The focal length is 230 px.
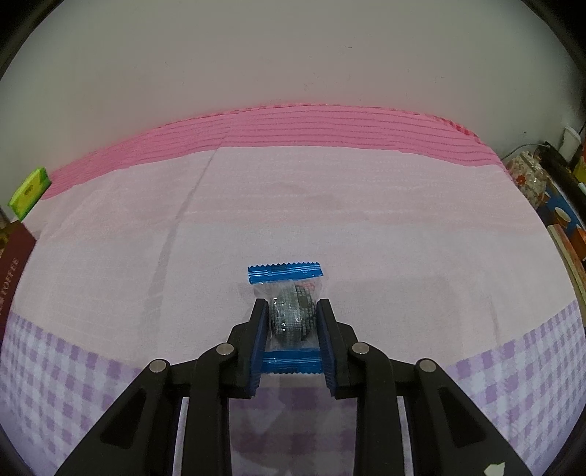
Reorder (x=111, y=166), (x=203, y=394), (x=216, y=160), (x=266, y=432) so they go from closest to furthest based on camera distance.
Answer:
(x=203, y=394) < (x=266, y=432) < (x=216, y=160) < (x=111, y=166)

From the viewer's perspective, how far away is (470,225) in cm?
16.8

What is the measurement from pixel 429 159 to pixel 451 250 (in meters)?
0.155

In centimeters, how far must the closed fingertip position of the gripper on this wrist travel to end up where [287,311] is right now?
2.0

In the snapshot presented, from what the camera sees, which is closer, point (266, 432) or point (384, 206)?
point (266, 432)

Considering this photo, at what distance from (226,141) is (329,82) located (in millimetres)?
212

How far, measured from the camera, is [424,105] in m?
0.318

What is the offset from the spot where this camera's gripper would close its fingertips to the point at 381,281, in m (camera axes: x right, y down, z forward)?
(0.056, -0.016, 0.008)

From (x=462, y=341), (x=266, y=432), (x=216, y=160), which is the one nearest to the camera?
(x=266, y=432)

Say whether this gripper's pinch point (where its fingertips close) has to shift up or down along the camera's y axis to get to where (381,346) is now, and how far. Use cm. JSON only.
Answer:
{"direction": "down", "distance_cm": 1.8}

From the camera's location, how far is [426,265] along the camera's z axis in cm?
14.4

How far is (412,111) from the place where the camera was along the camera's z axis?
32.4 cm

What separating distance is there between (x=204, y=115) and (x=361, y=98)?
280 millimetres

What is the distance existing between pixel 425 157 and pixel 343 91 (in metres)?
0.191

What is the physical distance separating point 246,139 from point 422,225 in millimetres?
224

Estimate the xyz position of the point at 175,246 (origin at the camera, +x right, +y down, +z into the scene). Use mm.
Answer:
(-89, -2, 155)

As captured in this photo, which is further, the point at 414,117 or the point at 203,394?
the point at 414,117

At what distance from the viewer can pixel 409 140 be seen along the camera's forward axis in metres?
0.266

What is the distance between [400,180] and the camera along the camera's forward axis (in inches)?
8.10

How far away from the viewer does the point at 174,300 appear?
0.128 meters

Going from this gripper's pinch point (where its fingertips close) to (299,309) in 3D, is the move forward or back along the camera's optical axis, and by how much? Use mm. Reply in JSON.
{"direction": "back", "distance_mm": 18}

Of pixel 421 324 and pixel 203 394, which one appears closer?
pixel 203 394

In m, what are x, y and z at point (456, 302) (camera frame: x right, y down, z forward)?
(0.115, 0.037, 0.124)

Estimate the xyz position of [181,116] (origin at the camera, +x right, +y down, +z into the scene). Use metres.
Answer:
(-0.206, -0.246, 0.330)

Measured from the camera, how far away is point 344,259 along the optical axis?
0.148 m

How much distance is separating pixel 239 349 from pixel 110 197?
260 mm

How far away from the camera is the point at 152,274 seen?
5.53 inches
